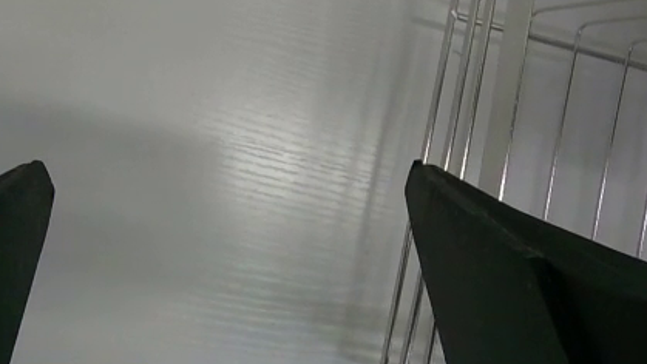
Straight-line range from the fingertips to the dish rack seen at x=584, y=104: 27.0 centimetres.
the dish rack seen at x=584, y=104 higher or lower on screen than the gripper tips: Higher.
